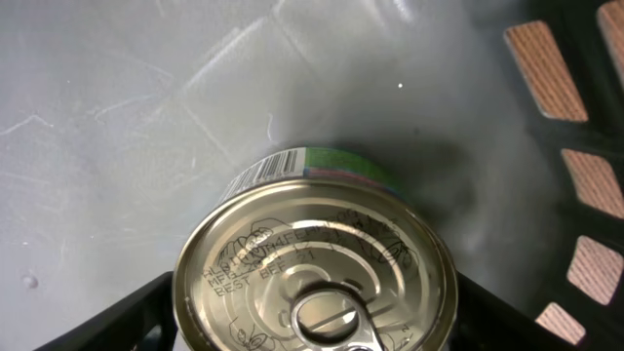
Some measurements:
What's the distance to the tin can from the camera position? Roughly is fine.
0.07 m.
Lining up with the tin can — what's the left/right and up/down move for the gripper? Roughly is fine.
0.00 m to the right, 0.03 m up.
